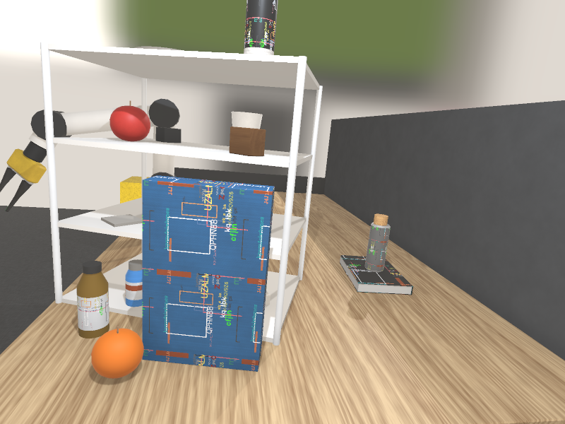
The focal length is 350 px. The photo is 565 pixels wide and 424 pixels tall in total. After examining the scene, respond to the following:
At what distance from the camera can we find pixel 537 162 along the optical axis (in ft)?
2.500

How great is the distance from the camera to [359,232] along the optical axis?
148.1cm

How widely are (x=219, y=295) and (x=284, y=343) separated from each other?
190 mm

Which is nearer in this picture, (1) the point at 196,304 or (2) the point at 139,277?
(1) the point at 196,304

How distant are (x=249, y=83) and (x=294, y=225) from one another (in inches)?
13.95

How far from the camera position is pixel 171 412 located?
476 millimetres

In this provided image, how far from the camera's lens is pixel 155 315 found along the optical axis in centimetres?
55.6

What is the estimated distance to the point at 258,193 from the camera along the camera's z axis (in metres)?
0.507

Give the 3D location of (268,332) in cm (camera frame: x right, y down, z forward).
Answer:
(-2.6, 22.9, 66.9)

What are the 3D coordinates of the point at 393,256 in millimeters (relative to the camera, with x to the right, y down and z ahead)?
(382, 154, 1208)

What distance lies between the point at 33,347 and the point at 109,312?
0.464ft

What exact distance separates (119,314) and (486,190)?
0.913 metres

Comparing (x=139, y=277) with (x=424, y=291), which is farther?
(x=424, y=291)

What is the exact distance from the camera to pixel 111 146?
635 mm

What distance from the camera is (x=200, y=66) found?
0.655m

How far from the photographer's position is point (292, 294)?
83.7 centimetres

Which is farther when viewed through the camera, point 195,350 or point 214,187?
point 195,350
